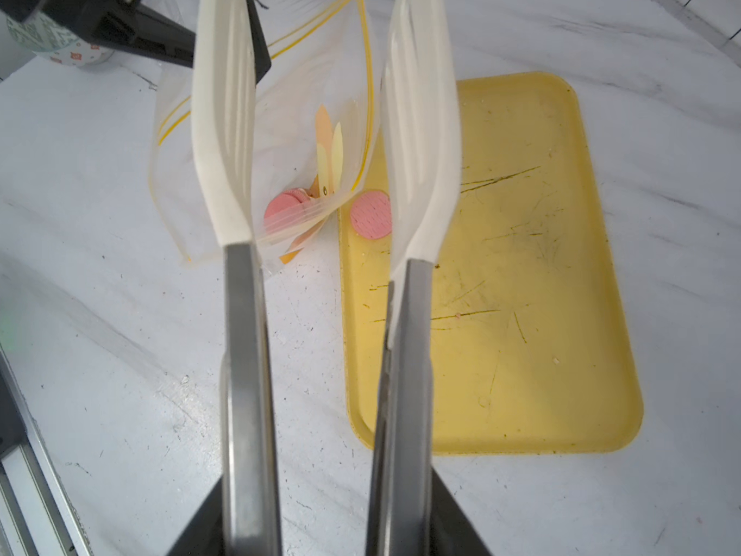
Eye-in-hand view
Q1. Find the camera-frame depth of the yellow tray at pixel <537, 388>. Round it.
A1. 11 in

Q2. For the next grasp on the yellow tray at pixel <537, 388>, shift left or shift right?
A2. right

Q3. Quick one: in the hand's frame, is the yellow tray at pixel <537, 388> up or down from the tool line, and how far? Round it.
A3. down by 5 in

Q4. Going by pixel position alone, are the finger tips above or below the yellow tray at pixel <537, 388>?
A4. below

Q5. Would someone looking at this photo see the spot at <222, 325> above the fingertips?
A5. yes

